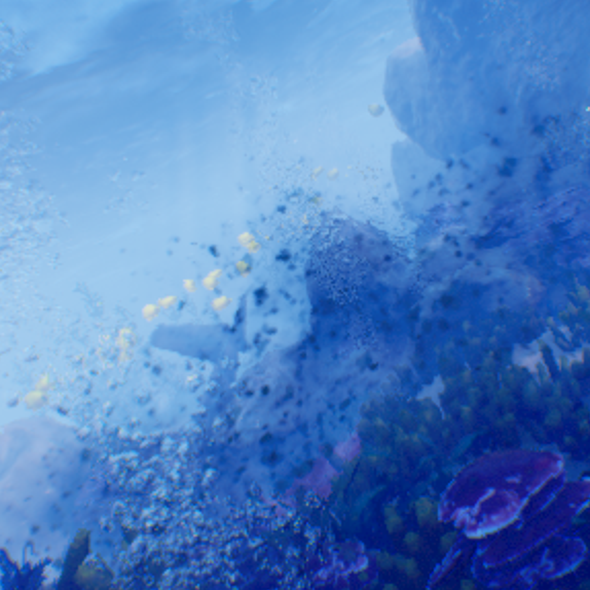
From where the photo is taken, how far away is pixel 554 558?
4.76 meters

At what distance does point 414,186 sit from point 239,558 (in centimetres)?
1960

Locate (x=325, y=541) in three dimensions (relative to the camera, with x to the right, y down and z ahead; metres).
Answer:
(0.29, 2.13, 5.92)

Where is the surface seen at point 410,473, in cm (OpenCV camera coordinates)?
(129, 194, 737)

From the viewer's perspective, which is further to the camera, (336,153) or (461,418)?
(336,153)

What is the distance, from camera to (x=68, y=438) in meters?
18.3

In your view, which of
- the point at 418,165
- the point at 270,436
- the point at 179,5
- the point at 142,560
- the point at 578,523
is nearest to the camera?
the point at 578,523

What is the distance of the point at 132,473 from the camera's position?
15775mm

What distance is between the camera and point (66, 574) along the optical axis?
5830 millimetres

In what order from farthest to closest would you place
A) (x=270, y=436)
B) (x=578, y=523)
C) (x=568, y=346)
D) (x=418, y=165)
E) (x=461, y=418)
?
(x=418, y=165) > (x=270, y=436) > (x=568, y=346) > (x=461, y=418) > (x=578, y=523)

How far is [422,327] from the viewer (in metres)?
12.5

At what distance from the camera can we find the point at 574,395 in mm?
7636

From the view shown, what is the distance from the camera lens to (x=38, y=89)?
20.4m

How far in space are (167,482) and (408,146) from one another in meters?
15.3

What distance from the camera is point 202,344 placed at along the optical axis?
20.2 metres

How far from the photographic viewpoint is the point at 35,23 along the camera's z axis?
16.5 m

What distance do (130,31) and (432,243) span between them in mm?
11419

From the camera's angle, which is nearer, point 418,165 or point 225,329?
point 225,329

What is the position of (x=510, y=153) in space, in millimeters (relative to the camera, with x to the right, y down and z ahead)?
(5636, -3727, 16606)

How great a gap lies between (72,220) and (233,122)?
12.9 meters

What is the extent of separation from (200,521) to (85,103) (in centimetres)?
1567

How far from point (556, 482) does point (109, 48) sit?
19097 mm

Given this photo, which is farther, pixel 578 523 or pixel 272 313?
pixel 272 313
